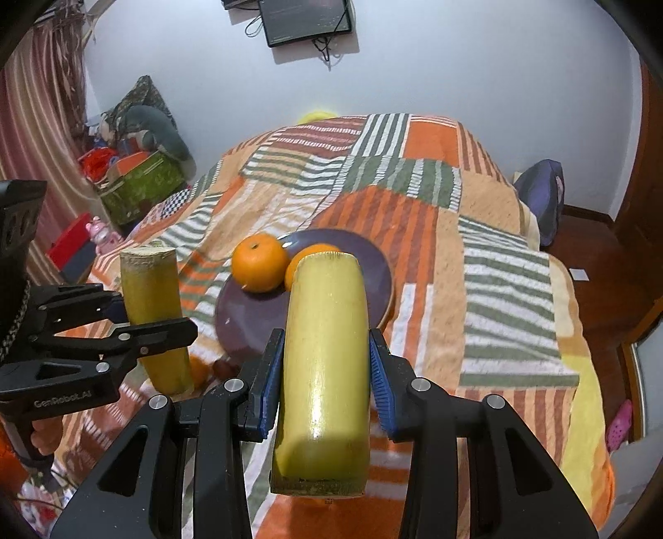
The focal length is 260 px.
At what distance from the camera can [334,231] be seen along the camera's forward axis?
1.011 ft

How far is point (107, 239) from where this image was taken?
2.405 feet

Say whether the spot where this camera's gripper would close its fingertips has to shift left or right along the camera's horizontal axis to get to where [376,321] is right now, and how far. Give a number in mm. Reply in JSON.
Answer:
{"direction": "right", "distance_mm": 44}

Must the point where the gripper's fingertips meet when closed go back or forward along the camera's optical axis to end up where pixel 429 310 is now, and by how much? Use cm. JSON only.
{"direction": "forward", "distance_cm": 9.1}

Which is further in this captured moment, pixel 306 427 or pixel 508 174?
pixel 508 174

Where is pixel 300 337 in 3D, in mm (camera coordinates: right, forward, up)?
(-9, 100, -25)

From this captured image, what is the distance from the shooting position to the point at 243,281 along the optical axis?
0.266 m

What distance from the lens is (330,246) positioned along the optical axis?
245 mm

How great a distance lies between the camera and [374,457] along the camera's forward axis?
0.149 meters

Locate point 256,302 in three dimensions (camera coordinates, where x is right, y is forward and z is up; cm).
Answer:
(-7.6, 28.3, -3.1)

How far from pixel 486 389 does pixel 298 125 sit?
0.639 meters

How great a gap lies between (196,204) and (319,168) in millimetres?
284

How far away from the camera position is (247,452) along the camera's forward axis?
16.2cm

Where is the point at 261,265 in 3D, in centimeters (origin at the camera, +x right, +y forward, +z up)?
(-6.4, 25.9, 1.0)

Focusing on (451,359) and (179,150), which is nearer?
(451,359)

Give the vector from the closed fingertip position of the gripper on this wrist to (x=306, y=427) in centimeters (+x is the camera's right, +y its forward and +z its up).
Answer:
(-0.7, -5.4, -1.5)

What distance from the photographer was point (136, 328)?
11.0 centimetres

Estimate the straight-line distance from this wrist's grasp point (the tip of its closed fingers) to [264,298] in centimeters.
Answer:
16.9

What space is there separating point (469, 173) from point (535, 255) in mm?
219

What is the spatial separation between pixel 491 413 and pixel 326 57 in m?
1.349

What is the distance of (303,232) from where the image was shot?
1.061 feet

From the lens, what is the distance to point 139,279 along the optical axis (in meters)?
0.115

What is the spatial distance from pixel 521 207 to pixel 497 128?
1.018 metres

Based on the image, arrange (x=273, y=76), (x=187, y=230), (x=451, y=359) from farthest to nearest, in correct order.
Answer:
(x=273, y=76)
(x=187, y=230)
(x=451, y=359)

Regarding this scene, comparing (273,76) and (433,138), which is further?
(273,76)

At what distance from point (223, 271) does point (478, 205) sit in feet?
1.305

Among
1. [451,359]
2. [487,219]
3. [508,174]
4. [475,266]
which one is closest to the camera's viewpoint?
[451,359]
